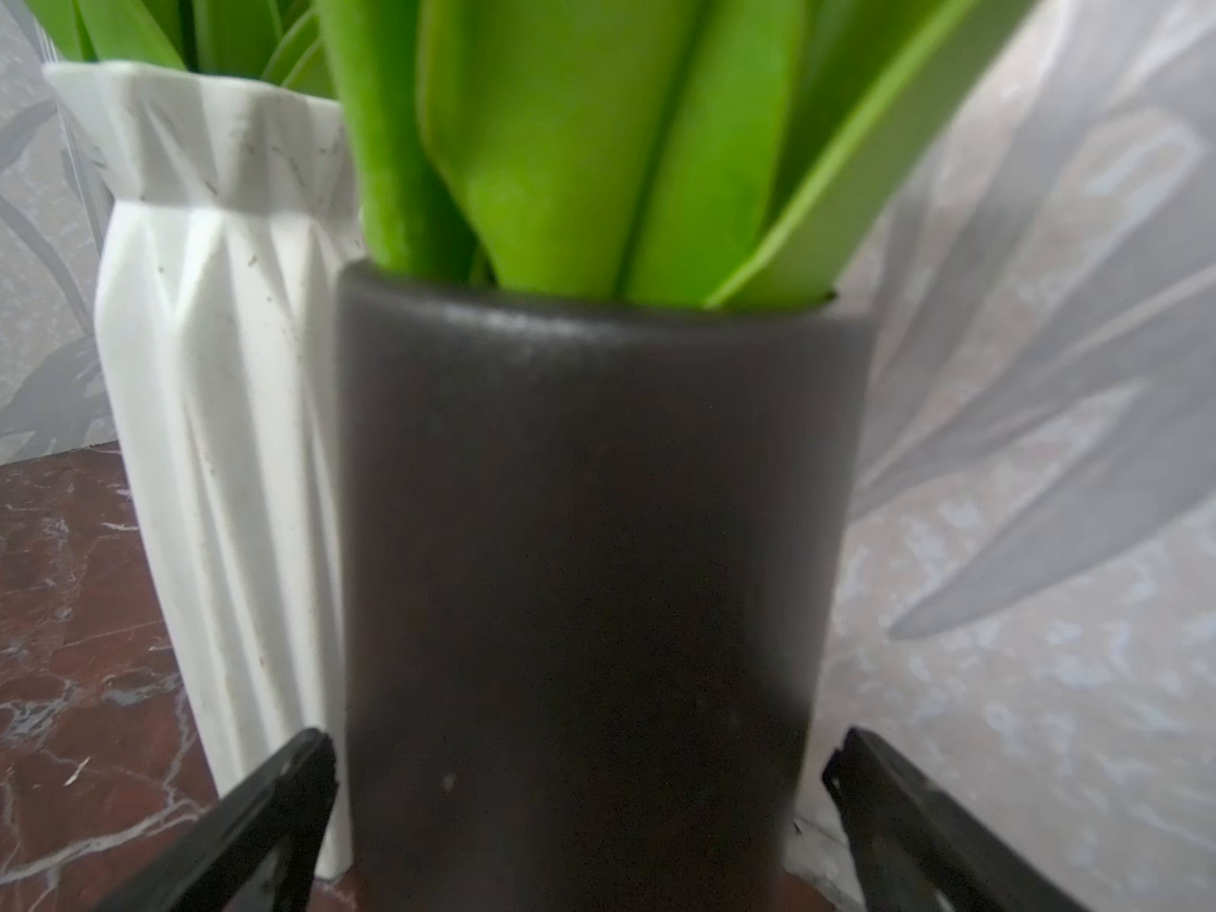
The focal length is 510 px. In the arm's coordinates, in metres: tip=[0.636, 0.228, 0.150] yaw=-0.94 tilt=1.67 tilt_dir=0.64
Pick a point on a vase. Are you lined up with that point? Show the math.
Vase: at (220, 159)
Going straight down, the gripper lands: below the picture
Gap right in the picture: about -0.086 m
Gap up in the picture: about 0.060 m
Picture right, in the arm's axes = (cos(yaw), sin(yaw)) = (cos(-0.94), sin(-0.94)) = (0.590, -0.808)
Picture up, in the arm's axes = (-sin(yaw), cos(yaw)) = (0.808, 0.590)
Move = gap right * picture right + gap up * picture up = -0.086 * (0.590, -0.808) + 0.060 * (0.808, 0.590) = (-0.002, 0.105) m
New position = tip + move = (0.636, 0.228) + (-0.002, 0.105) = (0.634, 0.333) m
Length of the move = sqrt((-0.002)^2 + 0.105^2) = 0.105 m
Lined up (within 0.02 m)? 0.105 >= 0.02, so no
